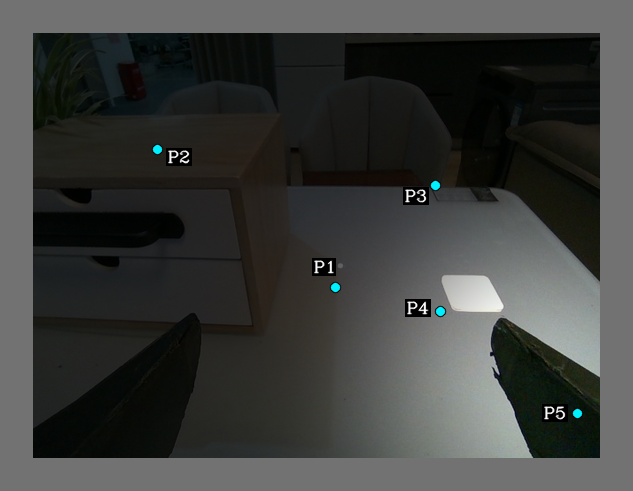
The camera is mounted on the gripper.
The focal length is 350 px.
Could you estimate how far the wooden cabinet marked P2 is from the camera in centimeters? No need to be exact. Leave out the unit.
41

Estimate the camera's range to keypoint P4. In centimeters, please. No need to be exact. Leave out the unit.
50

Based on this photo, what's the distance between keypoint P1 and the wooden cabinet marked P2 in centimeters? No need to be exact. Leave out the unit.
31

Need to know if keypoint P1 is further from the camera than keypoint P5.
Yes

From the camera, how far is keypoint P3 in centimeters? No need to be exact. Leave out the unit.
111

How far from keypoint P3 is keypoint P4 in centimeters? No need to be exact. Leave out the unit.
71

